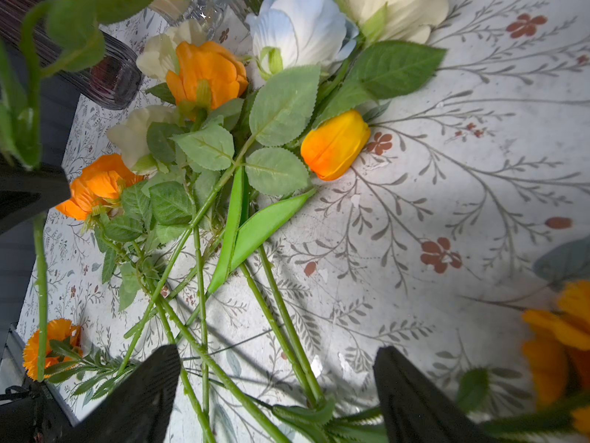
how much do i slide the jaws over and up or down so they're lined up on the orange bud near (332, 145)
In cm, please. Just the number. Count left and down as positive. (-3.2, -5.6)
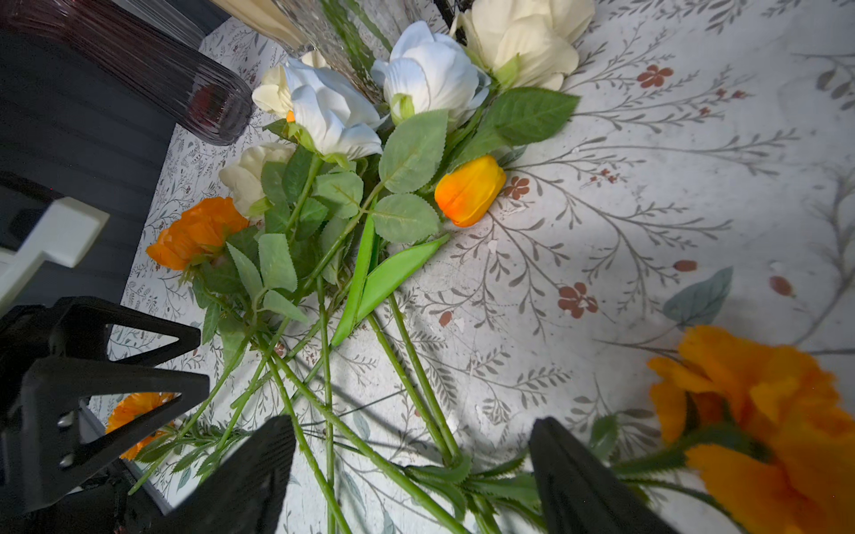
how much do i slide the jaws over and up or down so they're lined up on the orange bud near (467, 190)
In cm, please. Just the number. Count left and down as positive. (-3.1, -4.2)
